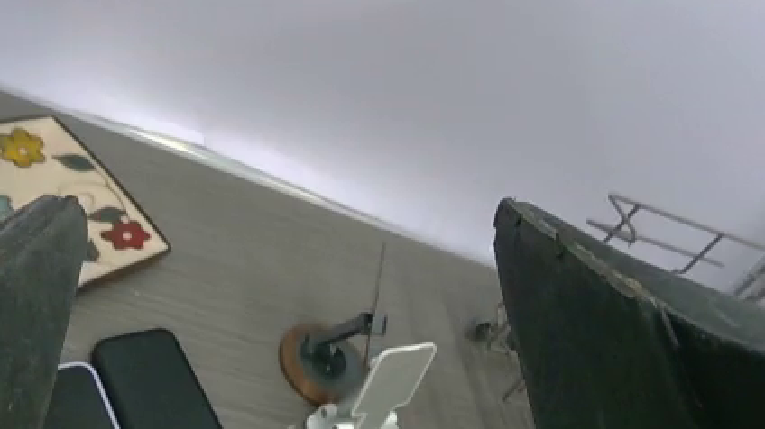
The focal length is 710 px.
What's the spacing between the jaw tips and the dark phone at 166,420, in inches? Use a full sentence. Distance from the claw tips to the dark phone at 166,420 is estimated at 17.3 in.
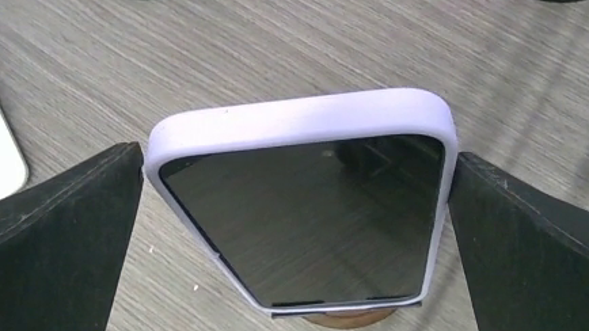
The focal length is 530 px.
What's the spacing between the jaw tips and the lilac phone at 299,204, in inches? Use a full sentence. Distance from the claw tips to the lilac phone at 299,204 is estimated at 0.5 in.
